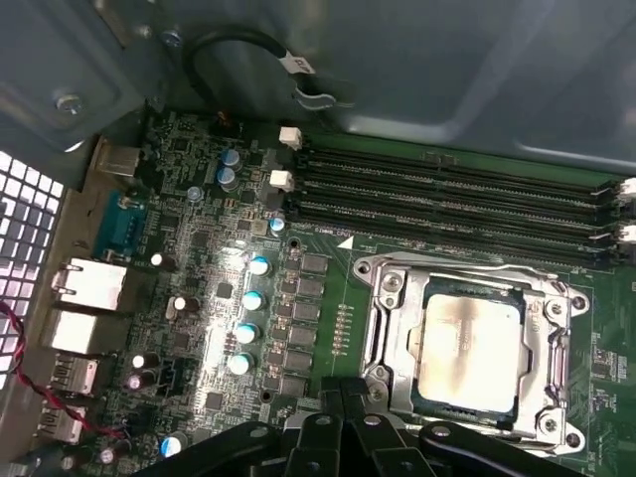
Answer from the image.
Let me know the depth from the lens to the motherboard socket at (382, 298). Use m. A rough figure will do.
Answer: About 0.17 metres
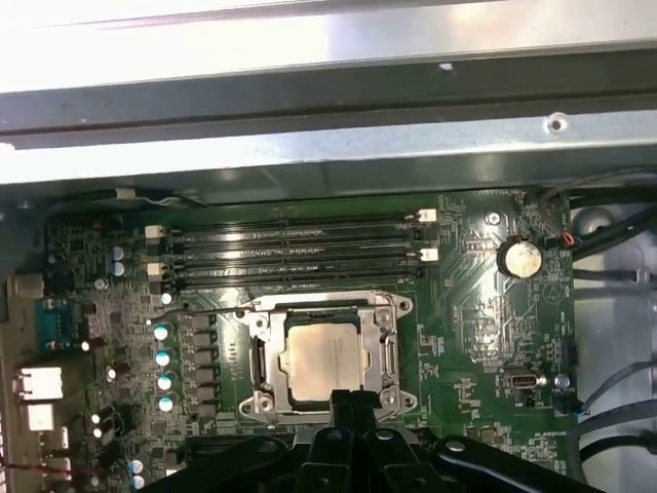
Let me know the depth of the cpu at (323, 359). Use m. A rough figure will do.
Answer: About 0.23 metres
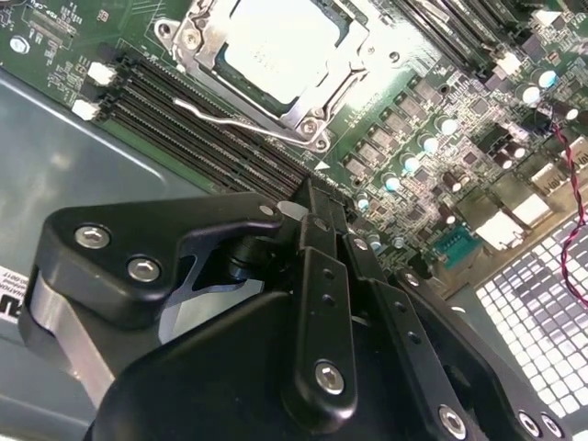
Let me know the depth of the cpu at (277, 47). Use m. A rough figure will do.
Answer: About 0.17 metres
